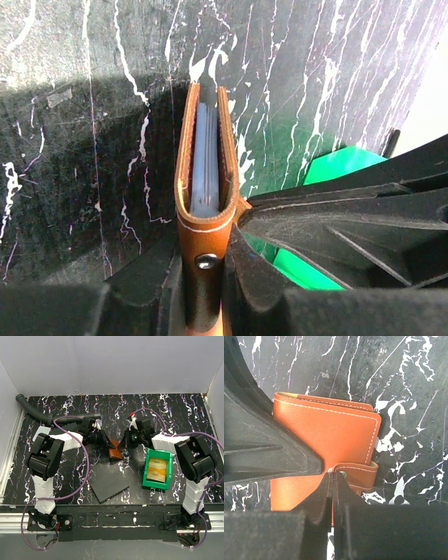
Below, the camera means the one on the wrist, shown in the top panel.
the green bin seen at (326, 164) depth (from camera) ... 30.3 cm
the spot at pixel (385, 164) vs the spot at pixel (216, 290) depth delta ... 4.2 cm
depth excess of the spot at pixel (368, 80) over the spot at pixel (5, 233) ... 23.3 cm
